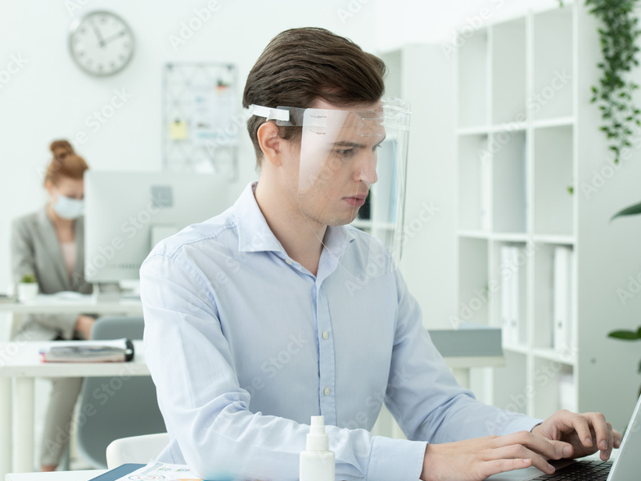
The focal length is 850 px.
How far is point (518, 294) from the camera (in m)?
3.32
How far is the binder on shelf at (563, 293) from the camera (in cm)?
302.7
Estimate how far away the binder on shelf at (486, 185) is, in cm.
353.7
